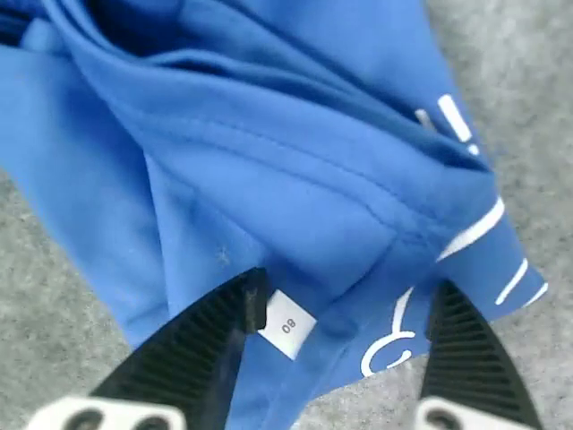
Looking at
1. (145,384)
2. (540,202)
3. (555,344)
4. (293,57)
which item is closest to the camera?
(145,384)

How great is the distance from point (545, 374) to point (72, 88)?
0.663 ft

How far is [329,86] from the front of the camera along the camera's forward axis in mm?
106

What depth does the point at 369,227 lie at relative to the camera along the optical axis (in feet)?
0.402

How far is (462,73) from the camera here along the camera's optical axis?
0.385ft

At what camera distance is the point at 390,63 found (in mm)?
106

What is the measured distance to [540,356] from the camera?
0.537 ft

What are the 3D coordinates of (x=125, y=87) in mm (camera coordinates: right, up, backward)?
(-43, 33, -104)

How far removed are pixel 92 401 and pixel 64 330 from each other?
104 millimetres

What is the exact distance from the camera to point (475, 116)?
0.123 metres

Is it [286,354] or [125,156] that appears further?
[286,354]

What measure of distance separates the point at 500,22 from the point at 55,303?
17.7 centimetres

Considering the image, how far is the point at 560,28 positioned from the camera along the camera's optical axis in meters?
0.112

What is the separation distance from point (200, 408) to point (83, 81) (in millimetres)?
89

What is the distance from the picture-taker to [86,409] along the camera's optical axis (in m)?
0.070

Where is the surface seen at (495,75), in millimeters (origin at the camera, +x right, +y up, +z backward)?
(58, 41, -118)

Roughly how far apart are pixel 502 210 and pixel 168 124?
0.328ft

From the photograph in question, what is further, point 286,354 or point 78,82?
point 286,354

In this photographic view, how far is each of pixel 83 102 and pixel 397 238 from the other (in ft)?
0.321

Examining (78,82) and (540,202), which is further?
(540,202)

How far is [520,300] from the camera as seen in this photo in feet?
0.458

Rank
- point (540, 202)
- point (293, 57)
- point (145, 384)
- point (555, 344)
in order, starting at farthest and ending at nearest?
point (555, 344)
point (540, 202)
point (293, 57)
point (145, 384)

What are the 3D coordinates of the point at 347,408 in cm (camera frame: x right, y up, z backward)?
(2.3, -8.5, -17.8)
